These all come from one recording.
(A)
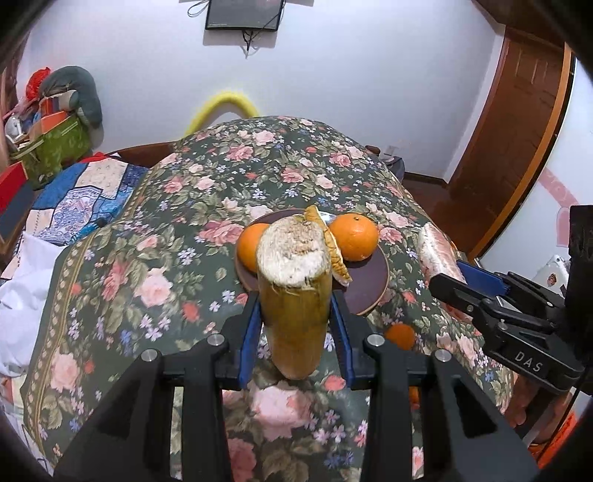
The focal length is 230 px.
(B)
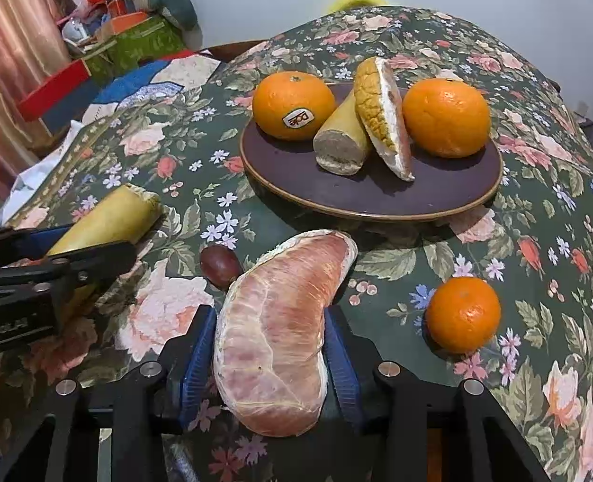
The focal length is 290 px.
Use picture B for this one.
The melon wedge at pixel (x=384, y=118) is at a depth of six inches.
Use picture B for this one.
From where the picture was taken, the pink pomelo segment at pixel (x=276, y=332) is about four inches away.
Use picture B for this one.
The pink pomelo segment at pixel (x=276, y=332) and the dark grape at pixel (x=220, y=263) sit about two inches from each other.
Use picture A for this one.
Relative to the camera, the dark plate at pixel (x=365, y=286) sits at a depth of ten inches.
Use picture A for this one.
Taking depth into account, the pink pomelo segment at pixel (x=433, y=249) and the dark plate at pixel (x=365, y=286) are five inches apart.
